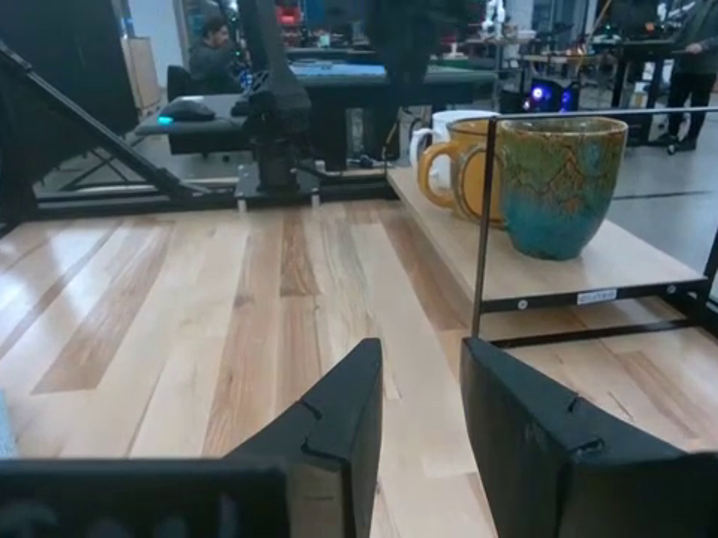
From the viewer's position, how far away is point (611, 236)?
0.479 meters

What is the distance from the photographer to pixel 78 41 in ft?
13.057

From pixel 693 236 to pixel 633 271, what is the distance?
2914 millimetres

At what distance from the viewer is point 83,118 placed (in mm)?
665

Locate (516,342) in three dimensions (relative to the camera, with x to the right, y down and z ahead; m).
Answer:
(0.130, 0.061, 0.395)

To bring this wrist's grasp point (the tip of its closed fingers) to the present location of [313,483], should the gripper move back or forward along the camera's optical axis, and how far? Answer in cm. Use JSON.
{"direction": "back", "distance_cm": 6.6}

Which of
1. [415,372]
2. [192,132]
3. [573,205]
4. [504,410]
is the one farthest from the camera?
[192,132]

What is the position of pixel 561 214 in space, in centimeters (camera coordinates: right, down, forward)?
(17.0, -4.6, 40.1)

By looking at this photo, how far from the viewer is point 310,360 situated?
1.264ft

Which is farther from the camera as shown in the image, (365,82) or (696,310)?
(365,82)

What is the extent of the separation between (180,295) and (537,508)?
47.2 cm

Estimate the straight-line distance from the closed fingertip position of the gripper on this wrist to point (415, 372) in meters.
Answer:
0.266

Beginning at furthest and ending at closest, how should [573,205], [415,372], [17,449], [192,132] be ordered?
[192,132]
[573,205]
[415,372]
[17,449]

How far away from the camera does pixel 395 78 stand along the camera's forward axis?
0.514 meters

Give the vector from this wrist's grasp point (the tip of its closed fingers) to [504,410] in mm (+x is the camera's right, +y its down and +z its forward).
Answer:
(9, 4, -32)

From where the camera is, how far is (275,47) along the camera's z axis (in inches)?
26.09

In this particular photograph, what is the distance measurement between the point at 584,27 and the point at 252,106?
468.7cm

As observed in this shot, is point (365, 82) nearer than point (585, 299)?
No

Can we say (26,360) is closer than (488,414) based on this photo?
No

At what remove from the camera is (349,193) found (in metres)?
0.760

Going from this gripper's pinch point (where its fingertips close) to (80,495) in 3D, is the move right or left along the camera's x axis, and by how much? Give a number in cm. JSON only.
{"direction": "left", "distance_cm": 3.5}

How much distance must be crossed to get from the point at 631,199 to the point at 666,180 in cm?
66.5

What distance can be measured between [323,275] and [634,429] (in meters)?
0.464

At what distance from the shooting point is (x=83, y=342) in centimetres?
41.8

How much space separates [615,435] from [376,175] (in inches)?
29.86

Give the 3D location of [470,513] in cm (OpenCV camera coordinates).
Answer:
(6.0, 13.1, 25.6)

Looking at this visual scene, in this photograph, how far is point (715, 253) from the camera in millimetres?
389
